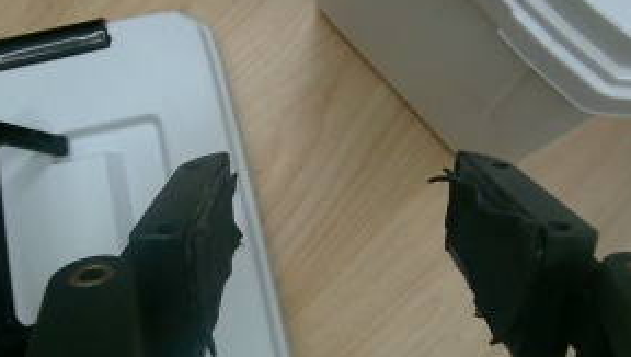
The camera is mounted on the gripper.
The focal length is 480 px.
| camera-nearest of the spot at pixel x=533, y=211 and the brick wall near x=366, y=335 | No brick wall in view. |
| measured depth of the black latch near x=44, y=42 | 260 millimetres. |
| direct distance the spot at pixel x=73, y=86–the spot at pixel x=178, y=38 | 63 millimetres. |
